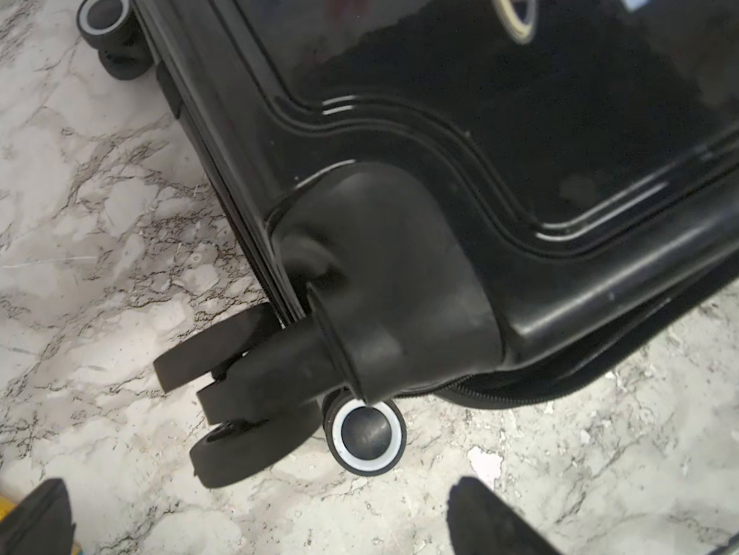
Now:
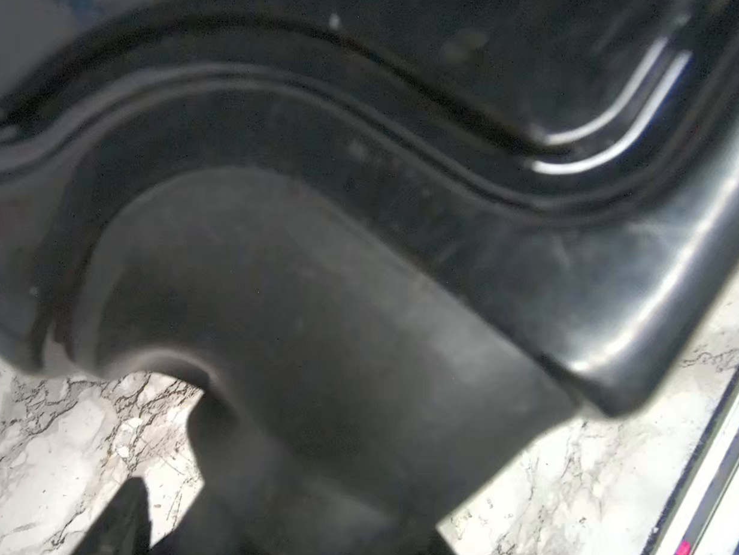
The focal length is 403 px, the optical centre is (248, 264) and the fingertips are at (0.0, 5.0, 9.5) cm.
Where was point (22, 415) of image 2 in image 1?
[129, 289]
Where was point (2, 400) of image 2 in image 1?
[120, 271]
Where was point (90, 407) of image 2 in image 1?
[177, 307]
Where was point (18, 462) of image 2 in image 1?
[112, 320]
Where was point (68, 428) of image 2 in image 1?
[156, 314]
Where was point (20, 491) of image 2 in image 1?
[104, 341]
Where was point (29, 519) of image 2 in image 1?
[102, 364]
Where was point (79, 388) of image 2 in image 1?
[176, 290]
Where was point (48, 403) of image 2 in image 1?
[150, 289]
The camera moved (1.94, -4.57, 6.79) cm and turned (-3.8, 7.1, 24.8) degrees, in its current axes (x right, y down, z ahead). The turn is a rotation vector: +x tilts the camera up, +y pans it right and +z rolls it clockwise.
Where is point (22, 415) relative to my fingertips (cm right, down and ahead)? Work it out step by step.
Same point in image 1: (129, 289)
Lens distortion: small, but non-square pixels can throw off triangulation
Depth: about 27.0 cm
Right of the camera: about -15.2 cm
Down from the camera: about 9.5 cm
From the fingertips = (right, down, depth) - fingertips = (-15.2, 9.5, 27.0) - (0.0, 5.0, 9.5) = (-15.2, 4.5, 17.5) cm
Between the fingers? no
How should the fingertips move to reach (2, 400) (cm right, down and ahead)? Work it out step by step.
Same point in image 1: (120, 271)
Lens distortion: small, but non-square pixels can throw off triangulation
Depth: about 27.0 cm
Right of the camera: about -16.5 cm
Down from the camera: about 8.5 cm
From the fingertips = (right, down, depth) - fingertips = (-16.5, 8.5, 27.0) - (0.0, 5.0, 9.5) = (-16.5, 3.5, 17.5) cm
Between the fingers? no
